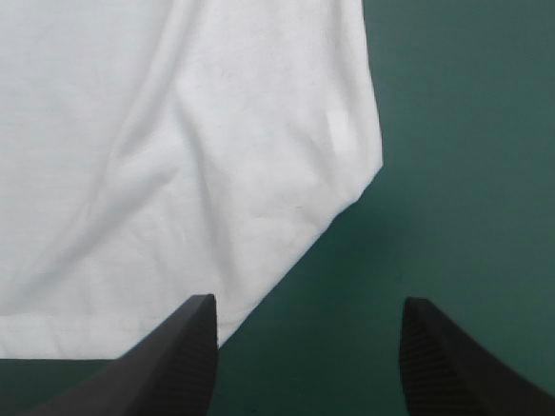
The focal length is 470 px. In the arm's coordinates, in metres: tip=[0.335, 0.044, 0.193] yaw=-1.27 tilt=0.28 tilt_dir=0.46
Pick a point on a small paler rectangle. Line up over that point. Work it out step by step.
Small paler rectangle: at (338, 131)
Where the gripper would land: (316, 250)
Offset right in the image ≈ 0.010 m
Offset up in the image ≈ 0.059 m
Image right, in the arm's axes = (cos(yaw), sin(yaw)) = (cos(-1.27), sin(-1.27)) = (0.296, -0.955)
Image up, in the arm's axes = (-sin(yaw), cos(yaw)) = (0.955, 0.296)
Move = offset right · image right + offset up · image up = 0.010 · (0.296, -0.955) + 0.059 · (0.955, 0.296) = (0.059, 0.008) m
Target = tip + move = (0.335, 0.044) + (0.059, 0.008) = (0.394, 0.052) m
Distance to move = √(0.059² + 0.008²) = 0.060 m
Already lined up (within 0.02 m)? 0.060 ≥ 0.02, so no
